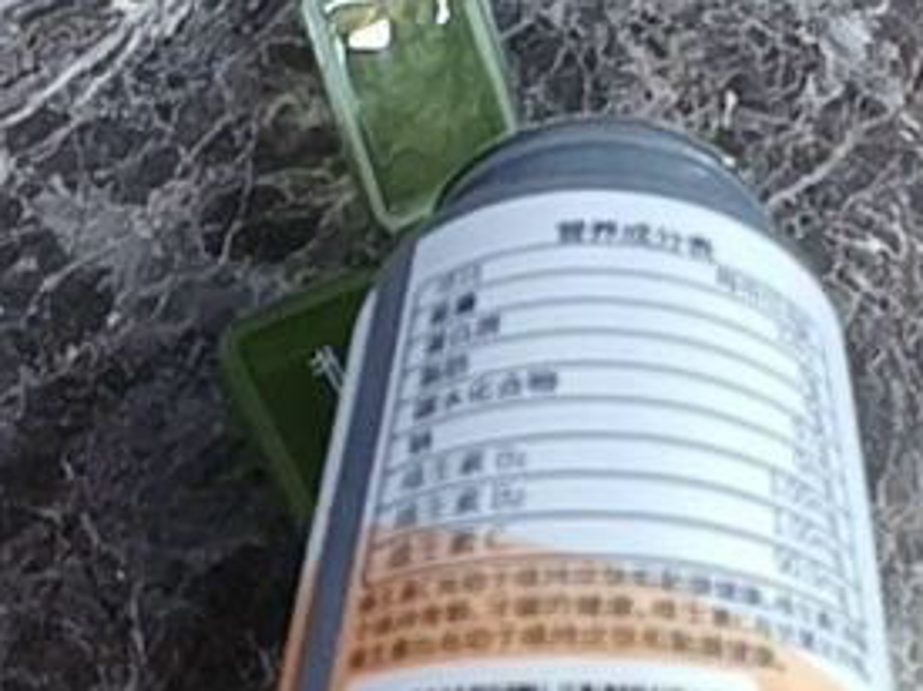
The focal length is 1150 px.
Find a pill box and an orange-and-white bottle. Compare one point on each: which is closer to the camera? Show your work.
Pill box: pixel (411, 68), depth ~ 17.2 cm
Orange-and-white bottle: pixel (595, 524), depth ~ 7.7 cm
Compare the depths: 7.7 < 17.2
Closer: orange-and-white bottle
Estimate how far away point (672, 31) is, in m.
0.230
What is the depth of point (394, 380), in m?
0.096
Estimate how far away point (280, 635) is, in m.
0.157
